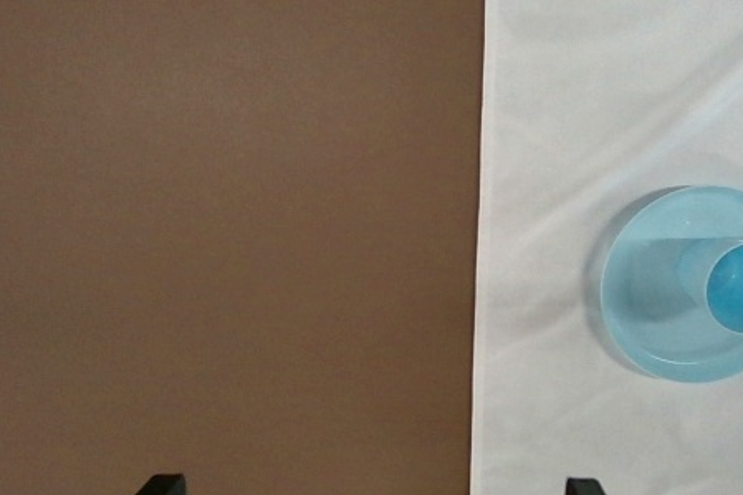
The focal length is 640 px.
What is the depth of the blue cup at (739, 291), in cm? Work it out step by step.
True size ≈ 8.2 cm
Endpoints: (739, 239), (739, 333)
Apparent size = 333 − 239 = 94 px
Distance = focal length × true size ÷ apparent size = 640 × 8.2 ÷ 94 = 55.8 cm
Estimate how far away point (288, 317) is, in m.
0.609
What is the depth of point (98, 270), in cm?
60.4
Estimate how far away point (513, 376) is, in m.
0.617
